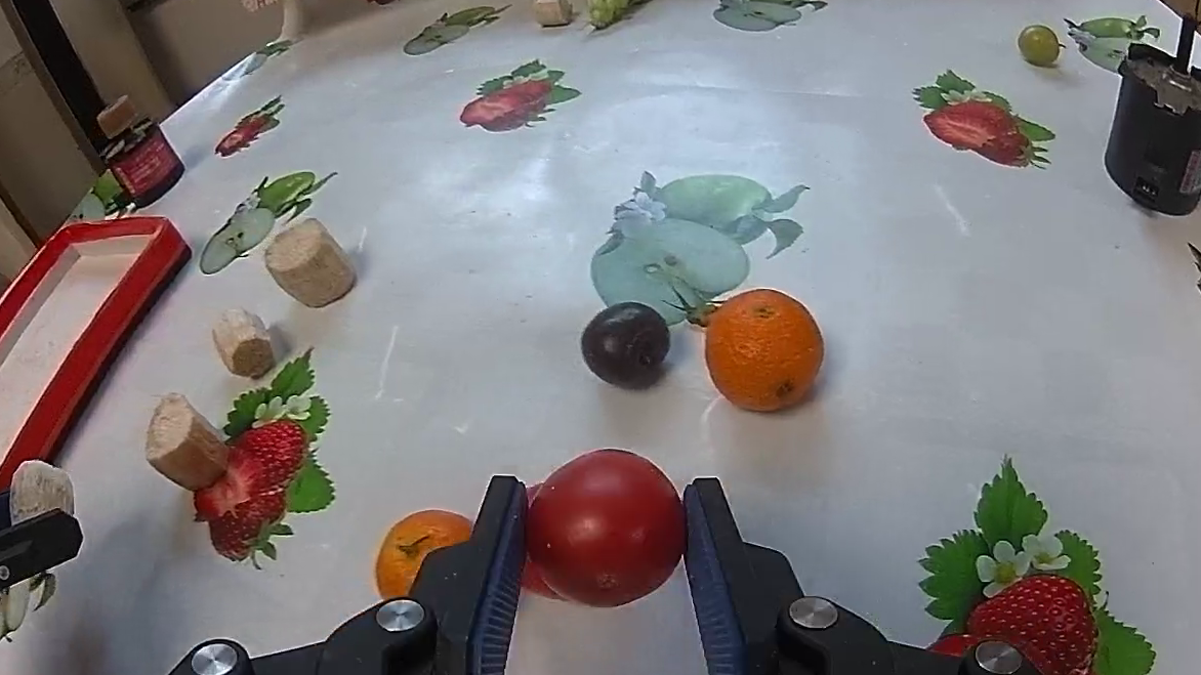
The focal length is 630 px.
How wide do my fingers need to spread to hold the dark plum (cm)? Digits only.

2.9

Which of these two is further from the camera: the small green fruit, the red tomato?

small green fruit

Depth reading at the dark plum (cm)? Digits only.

19.8

